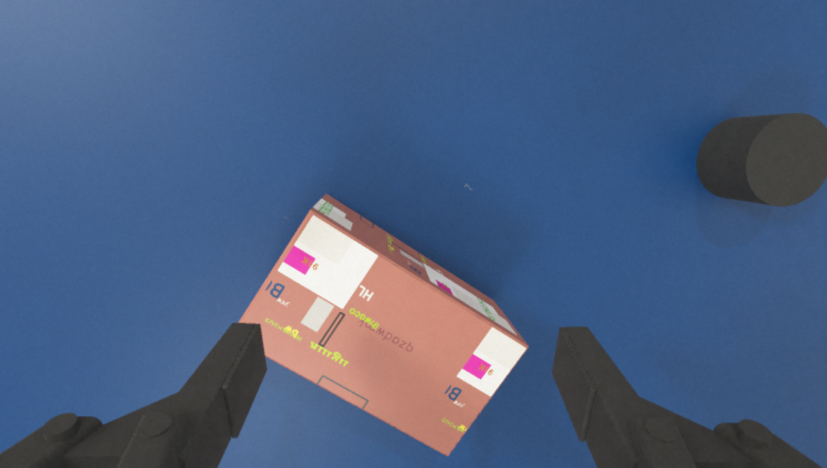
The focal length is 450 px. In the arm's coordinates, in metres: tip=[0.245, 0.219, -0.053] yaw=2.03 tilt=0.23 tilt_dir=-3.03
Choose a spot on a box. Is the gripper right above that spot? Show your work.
Box: pixel (383, 327)
Going straight down, the gripper lands at: (402, 301)
Gap right in the image ≈ -0.006 m
Gap up in the image ≈ -0.007 m
Image right, in the arm's axes = (cos(yaw), sin(yaw)) = (cos(2.03), sin(2.03)) = (-0.443, 0.896)
Image up, in the arm's axes = (-sin(yaw), cos(yaw)) = (-0.896, -0.443)
Move = gap right × image right + gap up × image up = -0.006 × (-0.443, 0.896) + (-0.007) × (-0.896, -0.443) = (0.009, -0.002) m
New position = tip + move = (0.245, 0.219) + (0.009, -0.002) = (0.254, 0.217) m
Distance to move = √(0.009² + (-0.002)²) = 0.009 m
Lined up (within 0.02 m)? 0.009 < 0.02, so yes
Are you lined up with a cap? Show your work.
Cap: pixel (765, 159)
Going straight down, the gripper lands at: (402, 301)
Gap right in the image ≈ 0.126 m
Gap up in the image ≈ 0.043 m
Image right, in the arm's axes = (cos(yaw), sin(yaw)) = (cos(2.03), sin(2.03)) = (-0.443, 0.896)
Image up, in the arm's axes = (-sin(yaw), cos(yaw)) = (-0.896, -0.443)
Move = gap right × image right + gap up × image up = 0.126 × (-0.443, 0.896) + 0.043 × (-0.896, -0.443) = (-0.094, 0.094) m
New position = tip + move = (0.245, 0.219) + (-0.094, 0.094) = (0.151, 0.313) m
Distance to move = √((-0.094)² + 0.094²) = 0.133 m
Lined up (within 0.02 m)? 0.133 ≥ 0.02, so no
